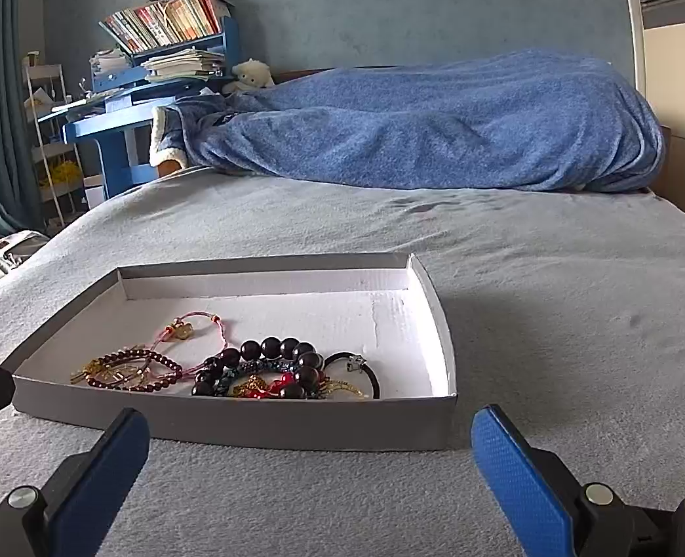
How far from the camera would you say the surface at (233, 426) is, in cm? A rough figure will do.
Around 19 cm
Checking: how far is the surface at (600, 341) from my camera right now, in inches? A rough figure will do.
Around 11 in
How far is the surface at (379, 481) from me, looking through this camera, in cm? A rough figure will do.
Around 17 cm
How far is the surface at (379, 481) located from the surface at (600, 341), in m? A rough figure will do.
Around 0.22 m
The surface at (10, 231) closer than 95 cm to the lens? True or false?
False
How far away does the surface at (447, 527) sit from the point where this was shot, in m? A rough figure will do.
Around 0.15 m
